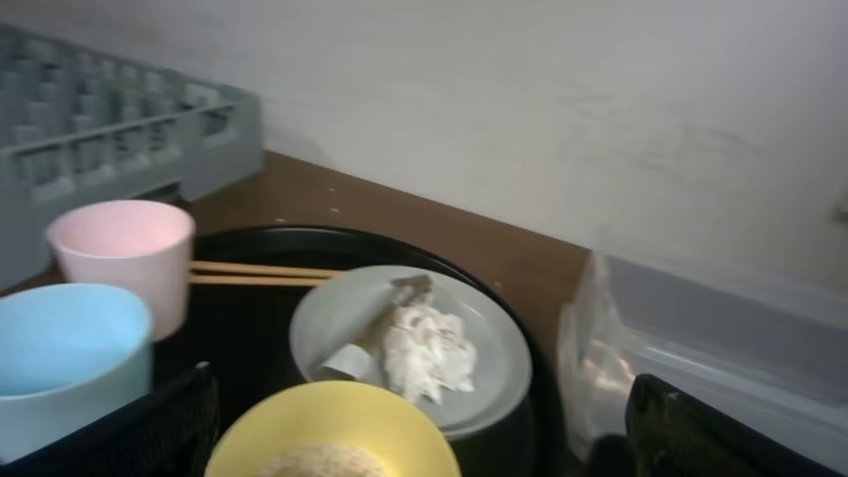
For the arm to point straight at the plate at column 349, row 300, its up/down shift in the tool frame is 14 cm down.
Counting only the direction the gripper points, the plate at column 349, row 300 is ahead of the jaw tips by 25 cm.
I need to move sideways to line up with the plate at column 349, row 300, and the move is 6 cm left.
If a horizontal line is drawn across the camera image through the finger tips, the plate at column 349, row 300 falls above it.
